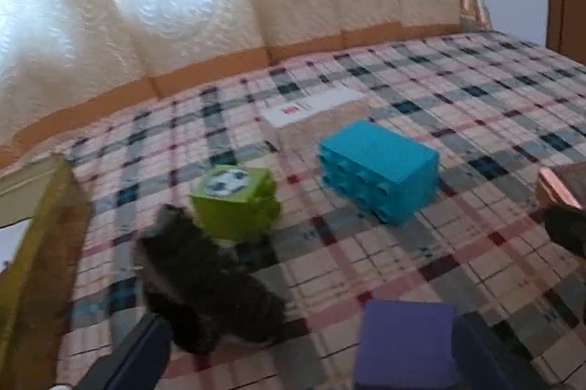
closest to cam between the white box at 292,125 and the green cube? The green cube
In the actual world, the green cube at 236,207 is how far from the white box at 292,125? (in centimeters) 9.5 cm
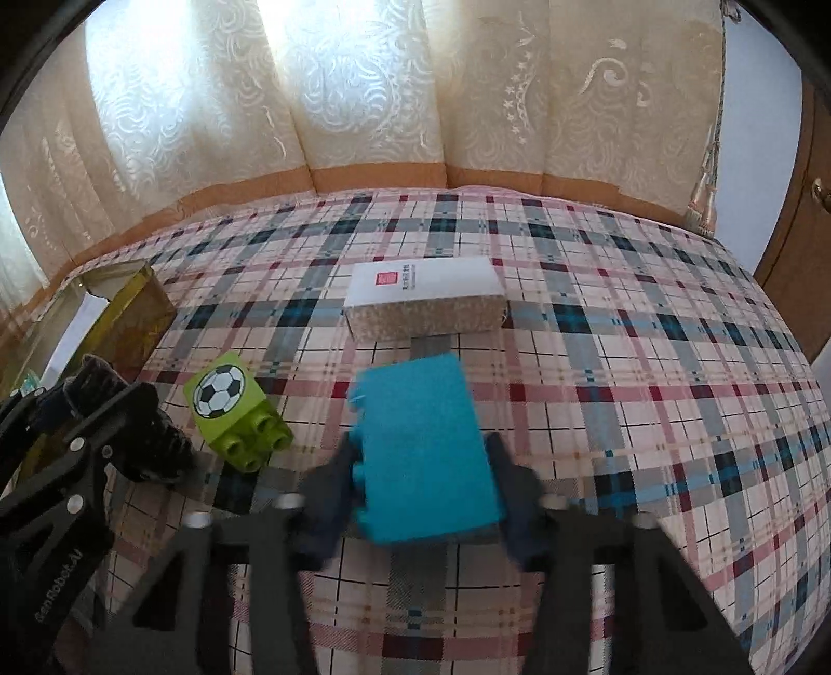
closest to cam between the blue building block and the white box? The blue building block
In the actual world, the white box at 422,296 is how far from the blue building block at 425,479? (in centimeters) 8.9 cm
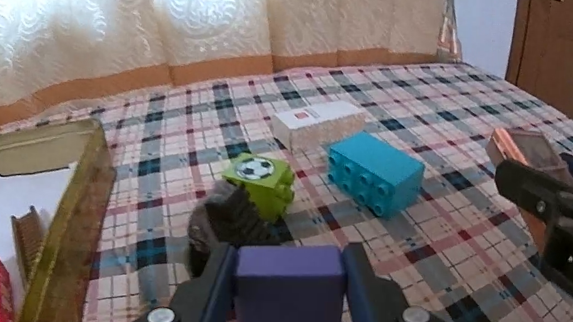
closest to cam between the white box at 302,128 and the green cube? The green cube
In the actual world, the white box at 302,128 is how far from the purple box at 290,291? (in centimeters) 20.3 cm
